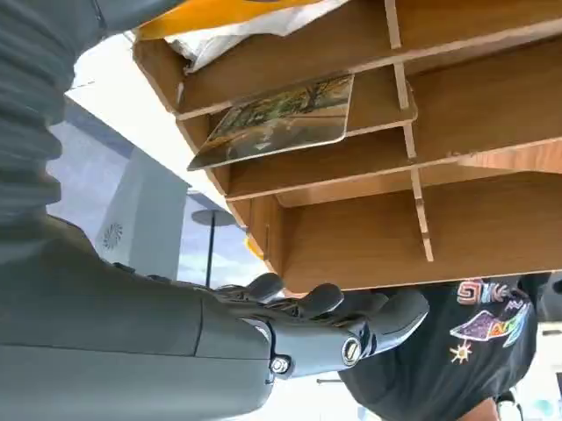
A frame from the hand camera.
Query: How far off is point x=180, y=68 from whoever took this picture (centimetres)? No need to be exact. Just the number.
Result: 18
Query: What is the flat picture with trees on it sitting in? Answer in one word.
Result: Shelf
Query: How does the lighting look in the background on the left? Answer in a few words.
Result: Very bright, partly overexposed
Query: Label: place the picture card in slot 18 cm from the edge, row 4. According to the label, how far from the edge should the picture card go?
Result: It should go 18 cm from the edge.
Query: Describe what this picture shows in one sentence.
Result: A dark robotic hand reaches beside a brown compartmented shelf holding a picture card, with a person in a black shirt with a colorful print behind it.
